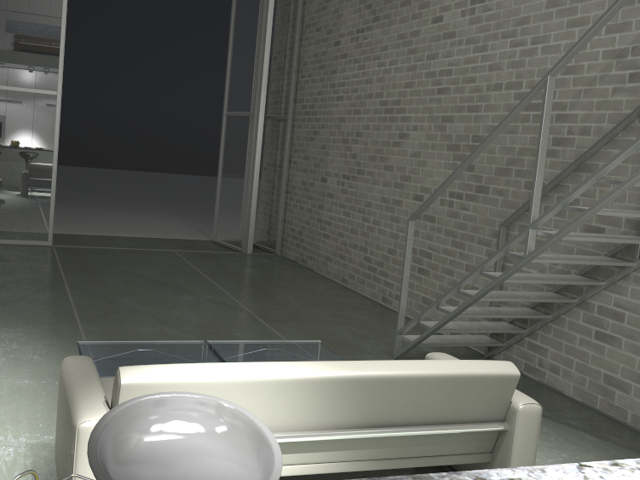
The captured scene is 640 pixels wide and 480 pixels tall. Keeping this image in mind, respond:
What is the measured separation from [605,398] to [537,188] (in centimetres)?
165

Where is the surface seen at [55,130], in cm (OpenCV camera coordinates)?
(-345, -142, 968)

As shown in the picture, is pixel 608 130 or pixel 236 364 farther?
pixel 608 130

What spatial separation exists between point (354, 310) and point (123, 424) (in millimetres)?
5955

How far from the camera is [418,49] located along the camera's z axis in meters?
7.70

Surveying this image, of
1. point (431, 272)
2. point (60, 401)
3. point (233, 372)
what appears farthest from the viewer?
point (431, 272)

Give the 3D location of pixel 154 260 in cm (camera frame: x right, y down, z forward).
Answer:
(-211, 26, 957)

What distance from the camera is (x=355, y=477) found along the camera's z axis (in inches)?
149

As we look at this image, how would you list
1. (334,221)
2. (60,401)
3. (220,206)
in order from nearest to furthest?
(60,401) < (334,221) < (220,206)

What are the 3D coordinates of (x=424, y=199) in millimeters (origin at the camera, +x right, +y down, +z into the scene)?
(1027, -403, 7478)

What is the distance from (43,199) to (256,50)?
3.62 metres

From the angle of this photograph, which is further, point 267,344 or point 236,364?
point 267,344

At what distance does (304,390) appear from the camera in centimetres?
310

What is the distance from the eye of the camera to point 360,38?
898cm

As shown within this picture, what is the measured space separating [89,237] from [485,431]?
28.2 feet

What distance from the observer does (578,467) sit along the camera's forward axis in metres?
1.63

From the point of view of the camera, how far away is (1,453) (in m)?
3.60

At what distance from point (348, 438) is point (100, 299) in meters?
4.42

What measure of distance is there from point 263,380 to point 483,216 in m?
3.99

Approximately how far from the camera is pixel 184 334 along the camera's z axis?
6135mm

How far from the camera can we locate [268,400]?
120 inches

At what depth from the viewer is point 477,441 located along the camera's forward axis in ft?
11.8

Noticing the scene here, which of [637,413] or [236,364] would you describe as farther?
[637,413]
